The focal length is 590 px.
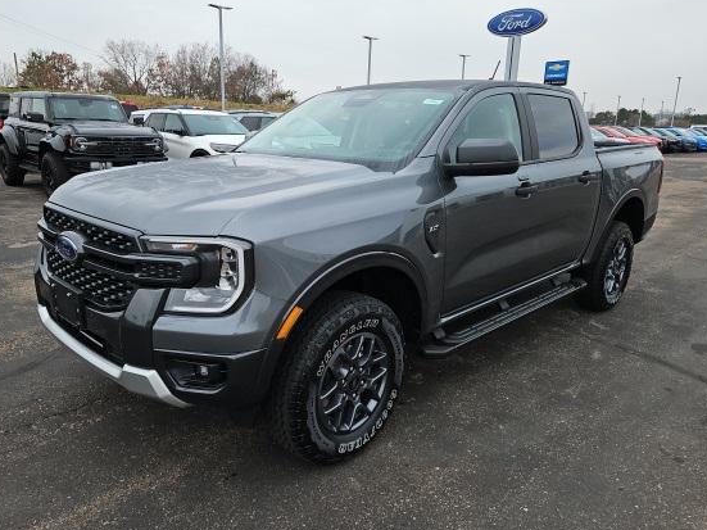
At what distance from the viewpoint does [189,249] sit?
7.29 ft

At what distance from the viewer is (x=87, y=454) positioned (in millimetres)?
2760

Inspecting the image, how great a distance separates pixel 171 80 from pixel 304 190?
77.4 meters

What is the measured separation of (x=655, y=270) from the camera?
22.1ft

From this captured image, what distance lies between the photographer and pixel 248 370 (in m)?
2.24

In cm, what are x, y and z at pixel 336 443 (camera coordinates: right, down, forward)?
(-8, 82, 268)

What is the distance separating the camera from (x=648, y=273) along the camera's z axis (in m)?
6.54

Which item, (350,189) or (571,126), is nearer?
(350,189)

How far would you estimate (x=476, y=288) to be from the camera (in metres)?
3.43

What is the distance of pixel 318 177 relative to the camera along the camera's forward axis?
2.84 meters

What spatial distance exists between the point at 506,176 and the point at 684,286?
3.60 m

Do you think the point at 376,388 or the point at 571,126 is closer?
the point at 376,388

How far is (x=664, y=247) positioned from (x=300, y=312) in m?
7.21

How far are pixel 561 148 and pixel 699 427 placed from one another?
1980mm

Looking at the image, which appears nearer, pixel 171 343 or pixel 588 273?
pixel 171 343

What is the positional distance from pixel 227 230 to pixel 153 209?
362 mm

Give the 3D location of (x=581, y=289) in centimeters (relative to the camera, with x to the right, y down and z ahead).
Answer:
(181, 19, 474)

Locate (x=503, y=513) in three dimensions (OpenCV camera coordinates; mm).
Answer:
(630, 1046, 2488)

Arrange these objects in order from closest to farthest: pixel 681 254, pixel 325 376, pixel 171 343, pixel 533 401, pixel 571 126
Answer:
pixel 171 343 → pixel 325 376 → pixel 533 401 → pixel 571 126 → pixel 681 254

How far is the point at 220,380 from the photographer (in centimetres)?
226

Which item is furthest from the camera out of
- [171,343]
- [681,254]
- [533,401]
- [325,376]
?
[681,254]

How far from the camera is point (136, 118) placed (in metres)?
13.4

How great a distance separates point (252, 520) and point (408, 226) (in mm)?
1476
